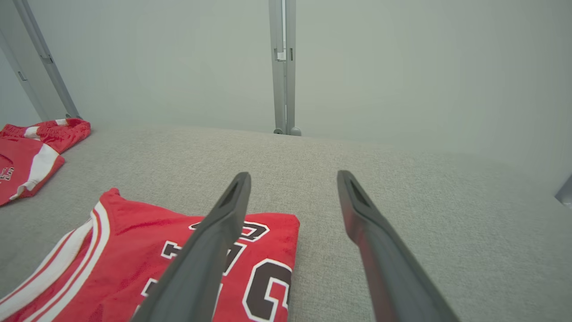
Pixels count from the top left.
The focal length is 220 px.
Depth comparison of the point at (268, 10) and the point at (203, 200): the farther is the point at (268, 10).
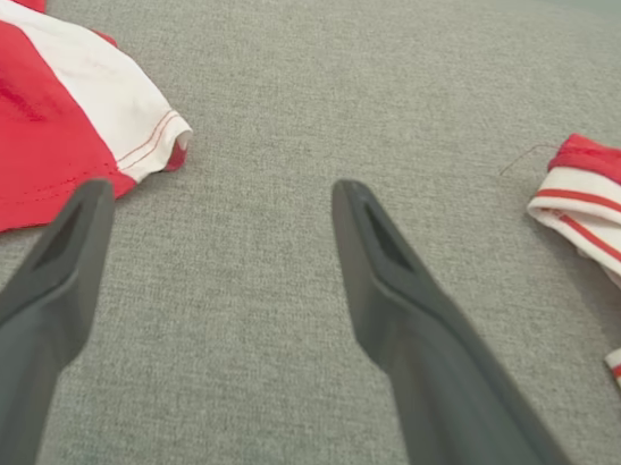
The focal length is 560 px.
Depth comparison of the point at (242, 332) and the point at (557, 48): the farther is the point at (557, 48).
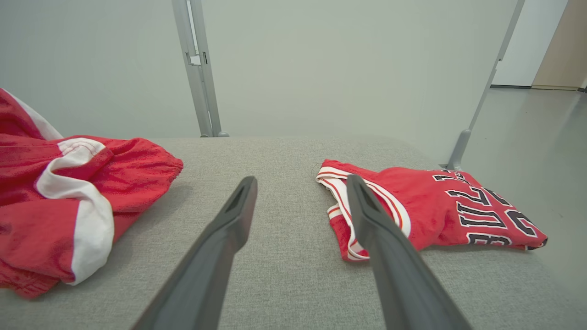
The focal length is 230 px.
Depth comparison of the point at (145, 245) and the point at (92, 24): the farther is the point at (92, 24).
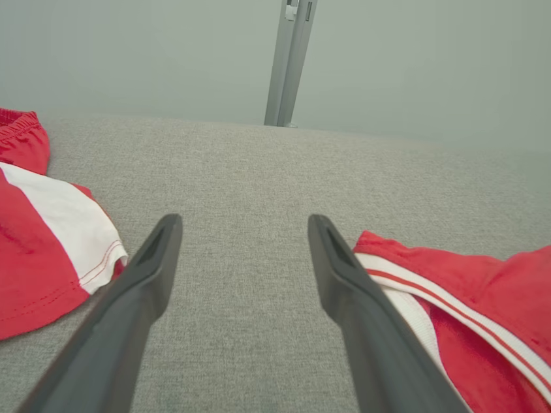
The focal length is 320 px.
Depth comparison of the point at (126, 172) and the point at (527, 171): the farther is the point at (527, 171).
